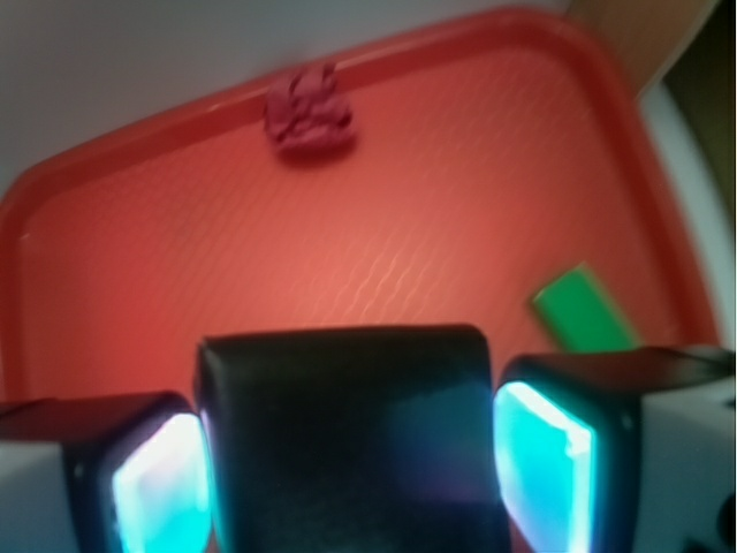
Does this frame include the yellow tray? No.
Please tell me the depth of point <342, 308> as seen from the camera. Give it in centimeters. 21.0 cm.
